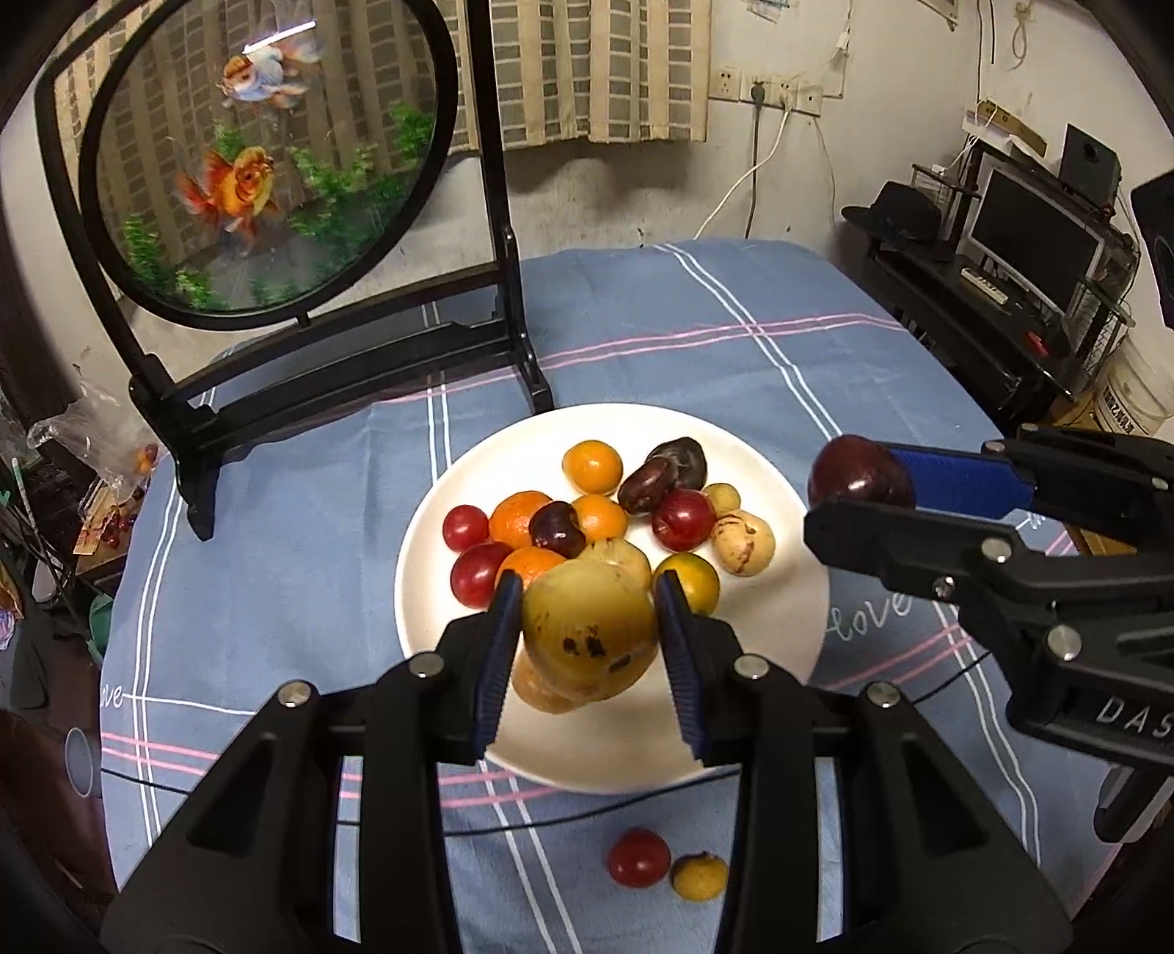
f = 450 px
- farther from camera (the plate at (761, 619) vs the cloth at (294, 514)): cloth
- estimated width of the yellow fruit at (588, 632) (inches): 1.3
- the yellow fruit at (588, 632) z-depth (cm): 9.8
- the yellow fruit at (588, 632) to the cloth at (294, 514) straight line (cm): 31.0
